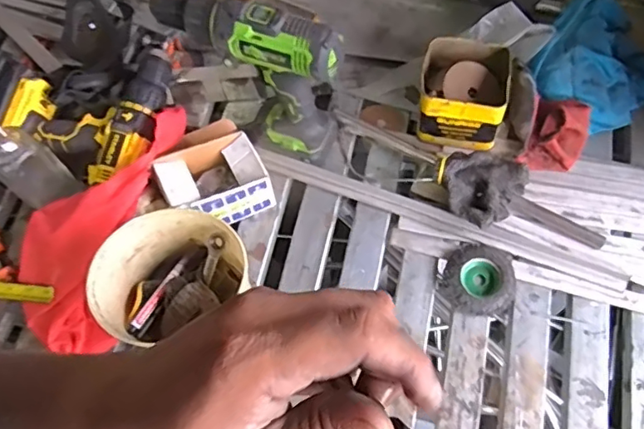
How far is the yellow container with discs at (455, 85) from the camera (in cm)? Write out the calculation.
Edges: (462, 37), (462, 149)
Physical size across the view ≈ 16.1 cm
Apparent size = 149 - 37 = 112 px
Focal length ≈ 550 px
Distance from the camera = focal length × physical size / apparent size = 550 × 16.1 / 112 = 79.1 cm
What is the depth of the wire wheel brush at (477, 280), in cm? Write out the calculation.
Edges: (439, 282), (516, 282)
Physical size across the view ≈ 10.1 cm
Apparent size = 516 - 439 = 77 px
Distance from the camera = focal length × physical size / apparent size = 550 × 10.1 / 77 = 72.1 cm
